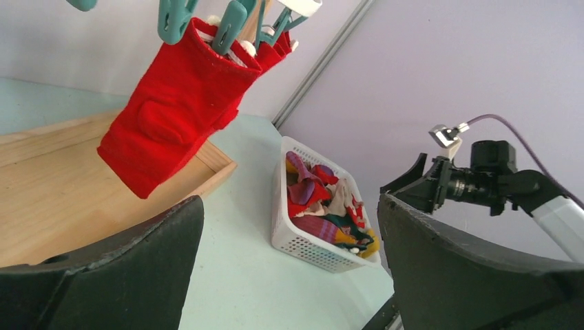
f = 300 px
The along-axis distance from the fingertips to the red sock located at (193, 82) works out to 5.3 inches.
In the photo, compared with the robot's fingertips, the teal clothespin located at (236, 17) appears higher.
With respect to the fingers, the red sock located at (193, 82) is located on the left.
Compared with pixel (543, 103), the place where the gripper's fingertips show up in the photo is lower.
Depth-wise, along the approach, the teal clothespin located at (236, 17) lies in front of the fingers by 5.7 inches.
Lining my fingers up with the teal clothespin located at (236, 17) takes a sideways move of 1.6 inches to the left.
